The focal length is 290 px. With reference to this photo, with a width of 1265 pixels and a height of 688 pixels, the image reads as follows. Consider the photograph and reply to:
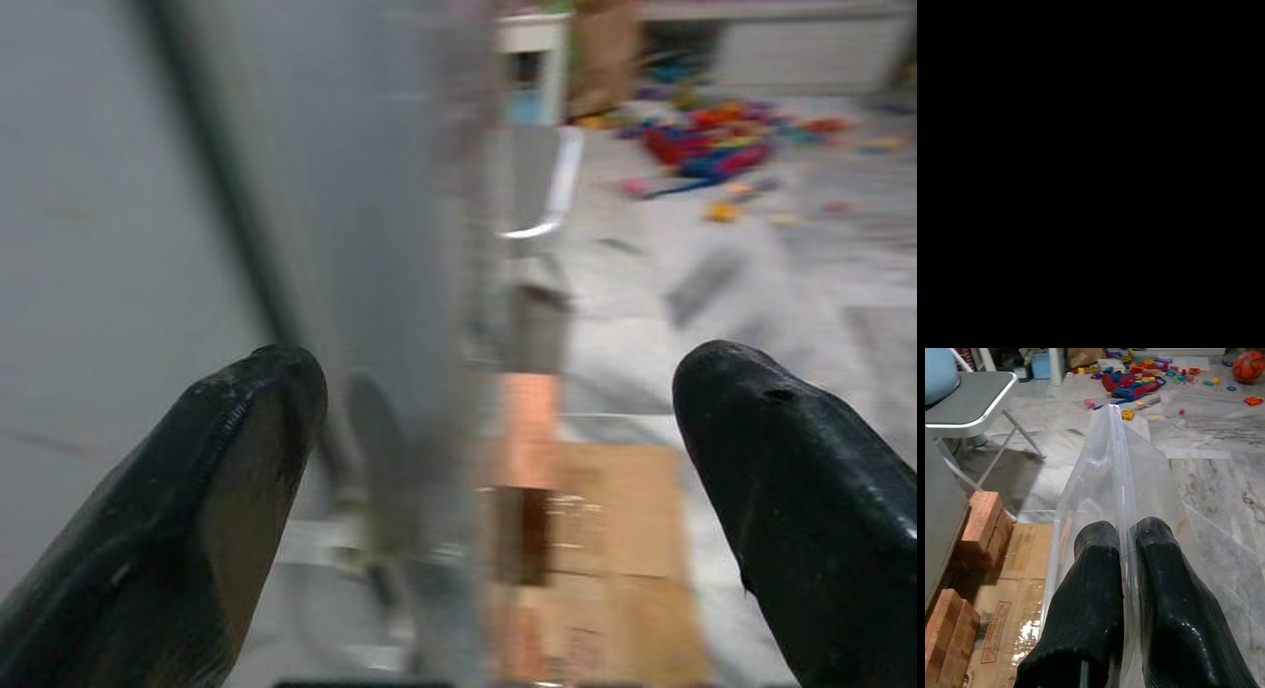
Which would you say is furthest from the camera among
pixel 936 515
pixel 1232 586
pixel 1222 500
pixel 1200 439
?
pixel 1200 439

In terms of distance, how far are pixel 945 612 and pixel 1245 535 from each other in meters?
0.97

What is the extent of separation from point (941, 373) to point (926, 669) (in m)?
0.85

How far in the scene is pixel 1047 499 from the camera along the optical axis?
1156 millimetres

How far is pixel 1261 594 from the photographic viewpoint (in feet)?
2.88

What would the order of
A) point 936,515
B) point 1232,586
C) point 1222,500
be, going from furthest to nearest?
point 1222,500 → point 1232,586 → point 936,515

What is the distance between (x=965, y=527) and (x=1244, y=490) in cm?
104.7

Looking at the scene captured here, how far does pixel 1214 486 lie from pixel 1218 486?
1.8cm

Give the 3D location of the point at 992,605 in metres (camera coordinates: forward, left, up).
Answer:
(0.885, 0.316, -0.268)

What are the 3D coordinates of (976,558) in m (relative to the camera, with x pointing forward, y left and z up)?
(0.886, 0.362, -0.123)

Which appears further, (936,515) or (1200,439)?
(1200,439)

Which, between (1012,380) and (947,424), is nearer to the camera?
(947,424)

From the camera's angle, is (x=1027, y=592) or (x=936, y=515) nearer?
(x=936, y=515)

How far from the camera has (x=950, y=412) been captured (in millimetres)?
872

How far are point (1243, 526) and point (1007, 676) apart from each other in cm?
90.8

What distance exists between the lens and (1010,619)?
856 millimetres

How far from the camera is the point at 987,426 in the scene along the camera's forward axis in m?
0.86

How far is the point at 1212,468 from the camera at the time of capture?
124.2 centimetres

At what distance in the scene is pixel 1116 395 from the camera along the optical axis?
164.1 centimetres

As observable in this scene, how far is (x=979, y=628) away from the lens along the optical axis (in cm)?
84.4

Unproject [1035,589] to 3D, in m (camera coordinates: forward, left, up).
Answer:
(0.913, 0.189, -0.225)

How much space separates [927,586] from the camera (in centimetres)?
68.2

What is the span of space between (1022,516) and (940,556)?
1.332 feet
